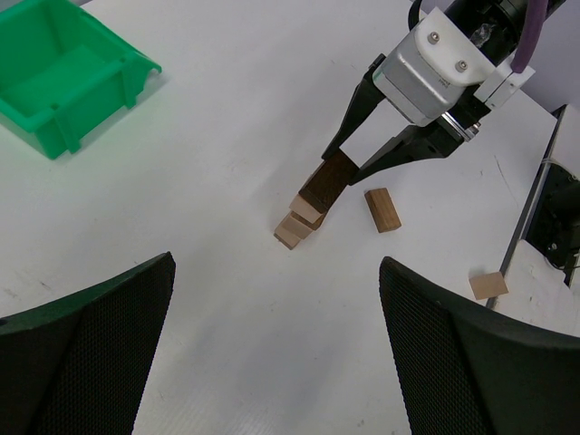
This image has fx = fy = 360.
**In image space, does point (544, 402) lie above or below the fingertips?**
below

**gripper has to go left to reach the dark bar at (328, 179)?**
no

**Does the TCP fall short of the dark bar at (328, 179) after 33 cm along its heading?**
no

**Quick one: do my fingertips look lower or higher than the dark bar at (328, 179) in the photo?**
lower

